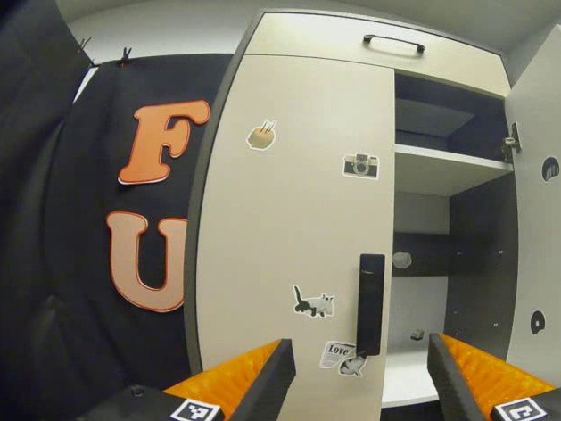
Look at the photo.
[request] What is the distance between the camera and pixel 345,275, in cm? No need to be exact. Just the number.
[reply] 34
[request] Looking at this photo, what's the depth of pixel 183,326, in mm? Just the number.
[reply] 760
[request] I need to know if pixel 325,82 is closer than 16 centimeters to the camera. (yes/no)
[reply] No
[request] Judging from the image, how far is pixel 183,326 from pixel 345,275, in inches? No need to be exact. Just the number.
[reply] 25
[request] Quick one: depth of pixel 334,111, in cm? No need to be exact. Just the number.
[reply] 38
